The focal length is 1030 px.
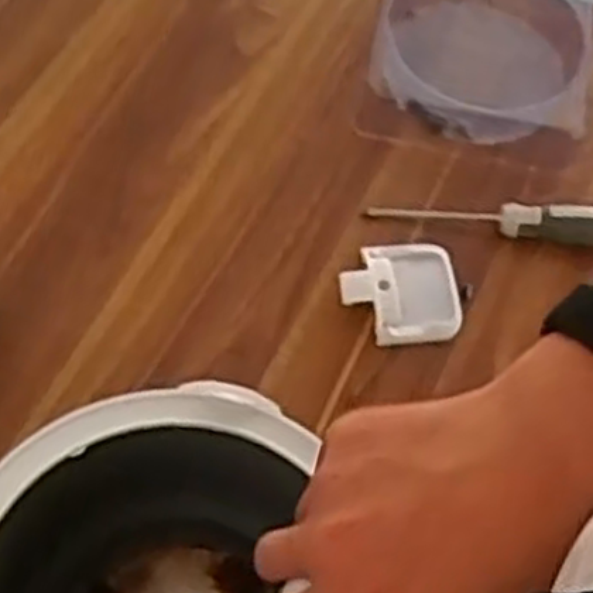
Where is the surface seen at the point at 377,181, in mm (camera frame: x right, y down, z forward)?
(62, -88, 785)

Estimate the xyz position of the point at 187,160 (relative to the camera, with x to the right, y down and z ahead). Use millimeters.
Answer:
(-83, -103, 772)

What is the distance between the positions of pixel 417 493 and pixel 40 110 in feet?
1.73

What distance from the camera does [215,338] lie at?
70.6 cm

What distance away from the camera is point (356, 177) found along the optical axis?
78.3 centimetres

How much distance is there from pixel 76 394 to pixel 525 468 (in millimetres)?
393

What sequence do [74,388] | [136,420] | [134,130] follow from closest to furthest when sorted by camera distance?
[136,420] → [74,388] → [134,130]

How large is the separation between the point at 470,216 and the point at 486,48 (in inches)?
6.53

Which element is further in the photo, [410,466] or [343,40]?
[343,40]

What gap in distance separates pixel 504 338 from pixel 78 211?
0.32m

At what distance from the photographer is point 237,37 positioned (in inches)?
33.00

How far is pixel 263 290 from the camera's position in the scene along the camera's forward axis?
725 millimetres

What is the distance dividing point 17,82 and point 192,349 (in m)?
0.27

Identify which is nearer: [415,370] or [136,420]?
[136,420]

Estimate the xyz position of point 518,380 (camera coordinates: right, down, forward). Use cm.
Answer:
(7.9, 2.9, 37.6)

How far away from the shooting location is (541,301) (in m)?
0.74

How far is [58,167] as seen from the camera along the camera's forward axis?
2.509ft

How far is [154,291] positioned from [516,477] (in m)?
0.41

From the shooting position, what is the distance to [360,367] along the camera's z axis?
0.70 metres

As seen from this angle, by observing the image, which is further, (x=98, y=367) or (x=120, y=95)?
(x=120, y=95)

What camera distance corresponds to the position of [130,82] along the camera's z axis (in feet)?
2.62

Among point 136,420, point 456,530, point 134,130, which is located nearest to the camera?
point 456,530

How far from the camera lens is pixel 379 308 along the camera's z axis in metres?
0.70
